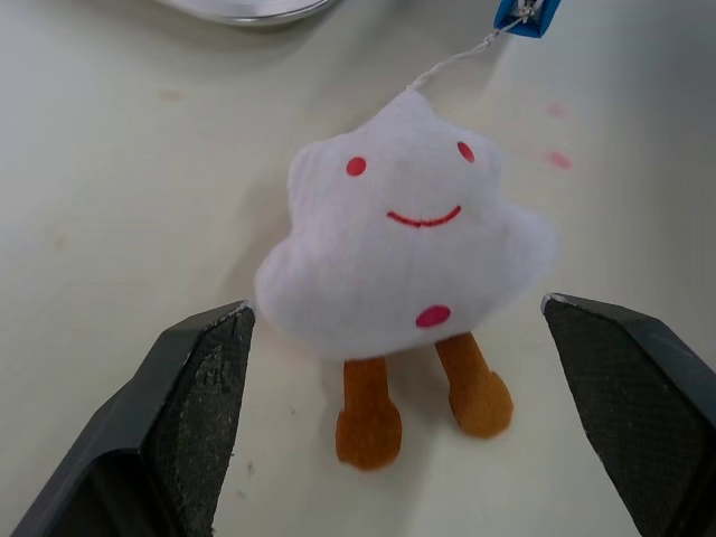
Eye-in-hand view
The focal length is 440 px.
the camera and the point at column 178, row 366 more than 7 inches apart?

no

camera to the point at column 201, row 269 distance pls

5.9 inches

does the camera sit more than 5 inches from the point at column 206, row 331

no

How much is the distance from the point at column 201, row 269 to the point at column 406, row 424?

3.3 inches

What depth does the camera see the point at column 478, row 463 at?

4.8 inches

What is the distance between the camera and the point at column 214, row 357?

3.1 inches

